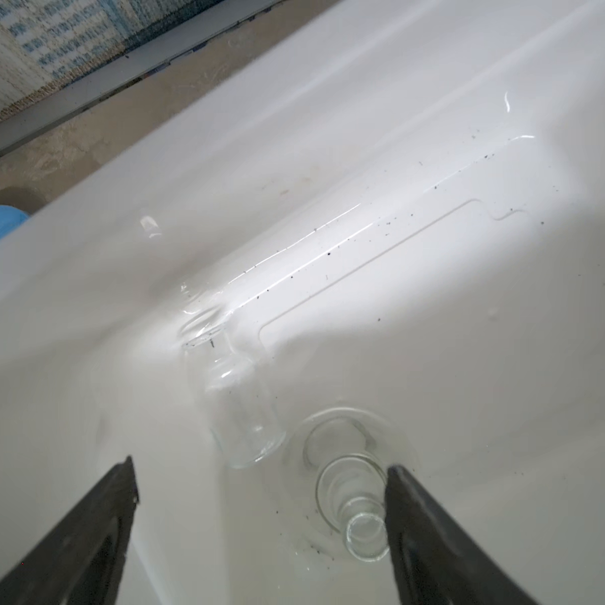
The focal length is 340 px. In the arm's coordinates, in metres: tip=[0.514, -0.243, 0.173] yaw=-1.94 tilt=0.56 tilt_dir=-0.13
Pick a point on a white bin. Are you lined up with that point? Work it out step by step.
White bin: at (461, 196)
Going straight down, the gripper lands at: (285, 383)
Offset right in the image ≈ 0.121 m
Offset up in the image ≈ 0.121 m
Image right, in the arm's axes = (cos(yaw), sin(yaw)) = (cos(-1.94), sin(-1.94)) = (-0.361, -0.933)
Image up, in the arm's axes = (-sin(yaw), cos(yaw)) = (0.933, -0.361)
Move = offset right × image right + offset up × image up = 0.121 × (-0.361, -0.933) + 0.121 × (0.933, -0.361) = (0.069, -0.157) m
New position = tip + move = (0.514, -0.243) + (0.069, -0.157) = (0.583, -0.400) m
Length of the move = √(0.069² + (-0.157)²) = 0.171 m
Lined up (within 0.02 m)? 0.171 ≥ 0.02, so no
